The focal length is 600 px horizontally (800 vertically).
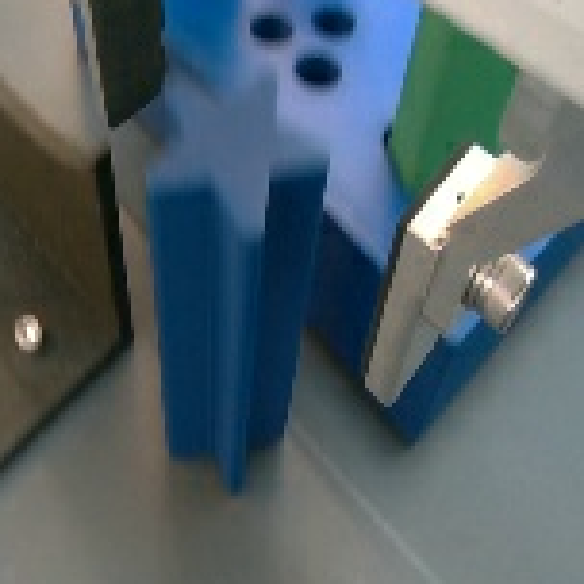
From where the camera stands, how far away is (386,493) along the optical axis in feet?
0.696

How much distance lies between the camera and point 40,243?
0.780 ft

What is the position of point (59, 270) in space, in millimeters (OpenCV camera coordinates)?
(-94, -7, 233)

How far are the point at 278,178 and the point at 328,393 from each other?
102mm

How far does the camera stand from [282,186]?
0.142 metres

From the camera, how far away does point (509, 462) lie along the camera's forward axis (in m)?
0.224

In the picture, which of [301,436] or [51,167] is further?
[301,436]

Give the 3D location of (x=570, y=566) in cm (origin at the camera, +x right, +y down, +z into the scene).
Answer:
(9.2, 6.9, 20.8)

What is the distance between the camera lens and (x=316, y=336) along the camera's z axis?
0.240 m

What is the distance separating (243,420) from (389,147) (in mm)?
93

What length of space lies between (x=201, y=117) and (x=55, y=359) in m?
0.109

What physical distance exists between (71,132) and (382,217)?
0.160 metres

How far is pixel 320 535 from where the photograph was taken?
20.2 cm

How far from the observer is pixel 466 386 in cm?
23.7

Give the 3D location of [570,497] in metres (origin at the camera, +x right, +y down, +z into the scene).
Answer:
(0.097, 0.055, 0.220)

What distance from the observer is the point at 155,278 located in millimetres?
152

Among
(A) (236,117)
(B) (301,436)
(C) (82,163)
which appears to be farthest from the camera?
(B) (301,436)

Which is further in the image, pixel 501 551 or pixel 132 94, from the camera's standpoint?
pixel 501 551

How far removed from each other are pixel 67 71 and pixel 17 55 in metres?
0.029

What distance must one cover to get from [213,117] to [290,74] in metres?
0.099

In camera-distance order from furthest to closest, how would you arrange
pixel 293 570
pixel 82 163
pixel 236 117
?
pixel 293 570, pixel 82 163, pixel 236 117

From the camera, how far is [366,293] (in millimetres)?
206

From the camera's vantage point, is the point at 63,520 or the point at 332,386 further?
the point at 332,386
